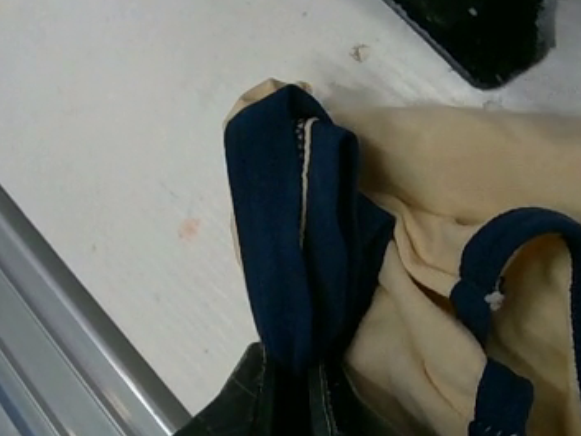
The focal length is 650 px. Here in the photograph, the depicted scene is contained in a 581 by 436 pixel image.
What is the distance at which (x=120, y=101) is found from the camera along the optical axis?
0.650 ft

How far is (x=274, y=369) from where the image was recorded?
11.8 centimetres

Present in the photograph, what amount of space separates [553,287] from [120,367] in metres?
0.145

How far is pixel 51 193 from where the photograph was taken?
8.88 inches

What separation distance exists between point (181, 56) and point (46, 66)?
0.221 ft

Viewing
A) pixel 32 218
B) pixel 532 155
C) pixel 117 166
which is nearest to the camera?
pixel 532 155

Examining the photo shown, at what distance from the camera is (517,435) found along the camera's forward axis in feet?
0.299

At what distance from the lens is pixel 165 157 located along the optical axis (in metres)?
0.187

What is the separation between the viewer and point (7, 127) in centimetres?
24.0

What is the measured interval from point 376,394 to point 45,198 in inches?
6.13

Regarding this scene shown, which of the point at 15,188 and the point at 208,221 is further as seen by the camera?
the point at 15,188

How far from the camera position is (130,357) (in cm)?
20.4

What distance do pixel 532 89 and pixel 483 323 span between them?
0.154 ft

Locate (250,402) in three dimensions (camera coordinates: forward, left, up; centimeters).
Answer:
(9.8, 0.6, -2.8)

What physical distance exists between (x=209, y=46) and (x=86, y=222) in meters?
0.077

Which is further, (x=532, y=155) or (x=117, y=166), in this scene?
(x=117, y=166)

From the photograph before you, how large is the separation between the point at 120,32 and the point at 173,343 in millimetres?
94

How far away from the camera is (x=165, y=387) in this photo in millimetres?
195

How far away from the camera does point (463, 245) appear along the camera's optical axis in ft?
0.378

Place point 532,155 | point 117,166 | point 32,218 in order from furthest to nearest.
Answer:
point 32,218 > point 117,166 > point 532,155

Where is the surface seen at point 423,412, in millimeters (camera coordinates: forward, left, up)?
(106, -22, -32)

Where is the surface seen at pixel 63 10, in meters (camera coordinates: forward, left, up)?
(0.213, 0.074, 0.067)
